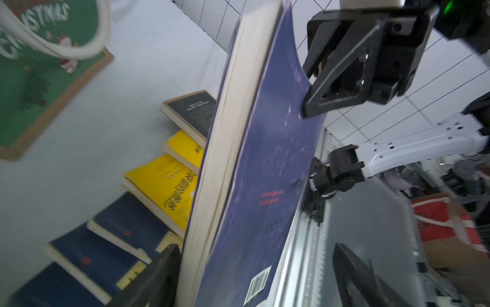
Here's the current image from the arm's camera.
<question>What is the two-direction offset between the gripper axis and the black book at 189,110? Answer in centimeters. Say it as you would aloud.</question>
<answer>thirteen centimetres left / zero centimetres up</answer>
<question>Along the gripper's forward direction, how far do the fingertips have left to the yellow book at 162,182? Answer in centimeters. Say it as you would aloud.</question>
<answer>sixteen centimetres</answer>
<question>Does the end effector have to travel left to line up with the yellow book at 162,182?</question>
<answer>yes</answer>
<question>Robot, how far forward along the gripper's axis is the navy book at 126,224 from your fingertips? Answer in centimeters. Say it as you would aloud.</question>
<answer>ten centimetres</answer>
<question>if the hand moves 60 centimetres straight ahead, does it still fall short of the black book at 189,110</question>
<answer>no</answer>
